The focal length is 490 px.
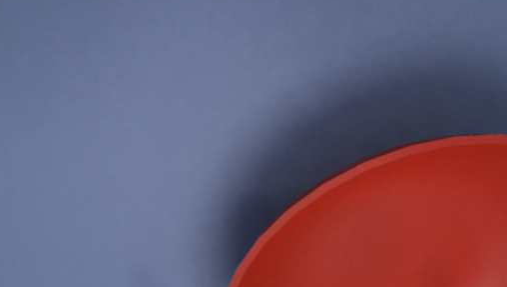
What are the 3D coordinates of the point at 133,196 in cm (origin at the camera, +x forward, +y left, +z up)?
(18.2, 4.6, -2.0)

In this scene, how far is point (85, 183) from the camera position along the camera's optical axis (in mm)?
176

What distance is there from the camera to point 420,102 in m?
0.181

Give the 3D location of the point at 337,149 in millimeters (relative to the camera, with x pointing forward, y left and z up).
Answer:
(185, -31, -2)

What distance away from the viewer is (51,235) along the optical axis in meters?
0.185

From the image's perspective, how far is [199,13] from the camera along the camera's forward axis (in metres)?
0.153

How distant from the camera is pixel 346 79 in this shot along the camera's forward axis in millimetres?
172

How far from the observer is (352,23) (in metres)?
0.163

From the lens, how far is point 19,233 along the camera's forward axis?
0.182 meters

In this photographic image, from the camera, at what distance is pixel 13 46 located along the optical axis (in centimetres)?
14.9
